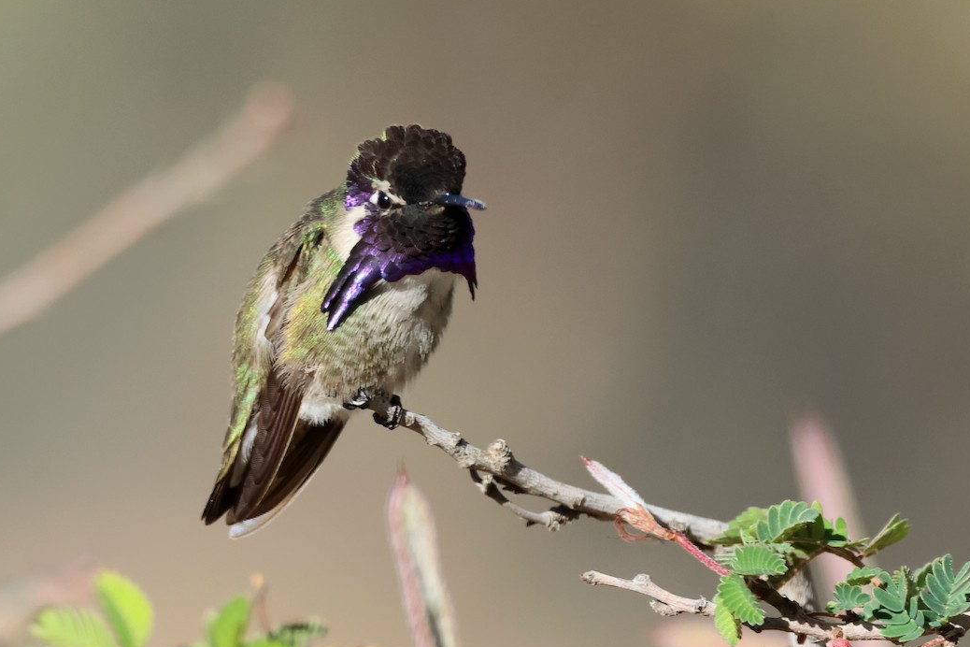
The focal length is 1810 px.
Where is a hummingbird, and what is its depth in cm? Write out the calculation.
Position in the image: (343, 316)
Endpoints: (212, 522), (448, 135)
Size in the image = sqrt((448 - 212)**2 + (522 - 135)**2) = 453 px
Real size ~ 8.1 cm
Depth = focal length * real size / size in the image = 1810 * 8.1 / 453 = 32.4 cm
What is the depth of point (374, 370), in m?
0.33
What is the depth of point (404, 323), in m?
0.33
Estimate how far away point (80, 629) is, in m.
0.18
